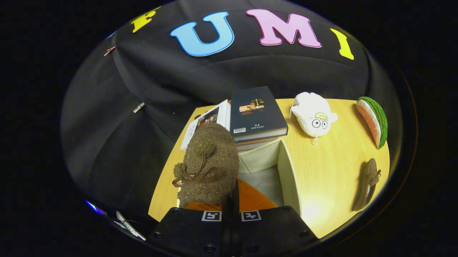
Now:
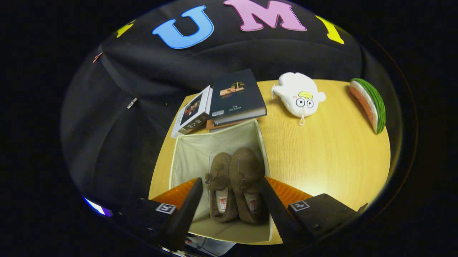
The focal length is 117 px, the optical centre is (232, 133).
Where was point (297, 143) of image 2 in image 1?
[311, 162]
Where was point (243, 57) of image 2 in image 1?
[259, 72]
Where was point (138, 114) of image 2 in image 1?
[144, 120]
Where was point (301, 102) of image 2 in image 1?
[317, 123]
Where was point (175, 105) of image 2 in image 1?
[184, 115]
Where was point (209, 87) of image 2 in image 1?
[226, 101]
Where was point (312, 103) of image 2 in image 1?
[326, 124]
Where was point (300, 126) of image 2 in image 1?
[313, 145]
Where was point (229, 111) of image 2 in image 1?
[252, 129]
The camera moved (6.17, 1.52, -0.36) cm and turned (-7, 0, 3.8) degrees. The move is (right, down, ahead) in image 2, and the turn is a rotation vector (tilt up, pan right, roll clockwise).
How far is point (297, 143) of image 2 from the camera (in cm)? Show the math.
Match in image 1: (311, 162)
Lens distortion: too large to triangulate
Depth ≈ 33.1 cm
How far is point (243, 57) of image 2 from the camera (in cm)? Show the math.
Match in image 1: (259, 72)
Lens distortion: too large to triangulate
Depth ≈ 49.8 cm
